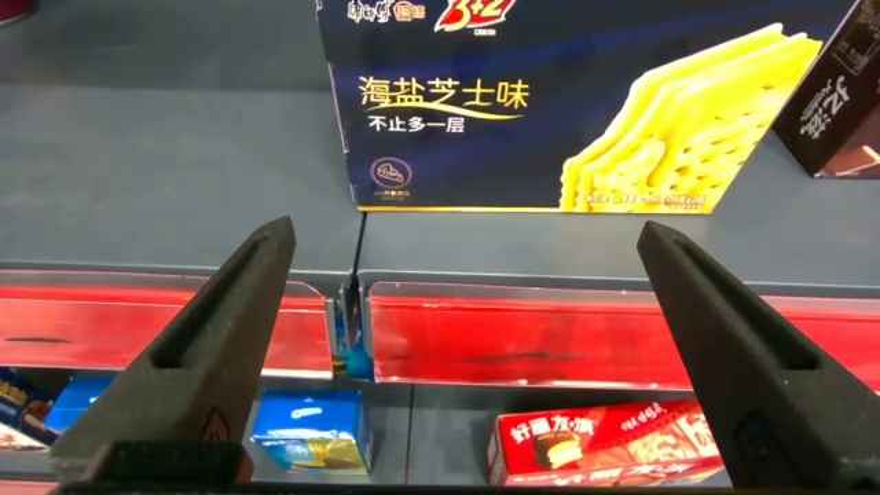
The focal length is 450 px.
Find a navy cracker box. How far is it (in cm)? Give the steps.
Position in the image: (527, 105)
Edges: (337, 106), (781, 106)
Apparent size = 781 − 337 = 444 px
Physical size ≈ 16.2 cm
Distance from the camera = focal length × physical size ÷ apparent size = 450 × 16.2 ÷ 444 = 16.4 cm
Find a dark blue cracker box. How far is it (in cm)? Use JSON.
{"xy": [25, 403], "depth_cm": 44.1}
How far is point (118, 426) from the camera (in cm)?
6.5
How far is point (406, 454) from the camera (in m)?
0.508
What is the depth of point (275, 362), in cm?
19.6
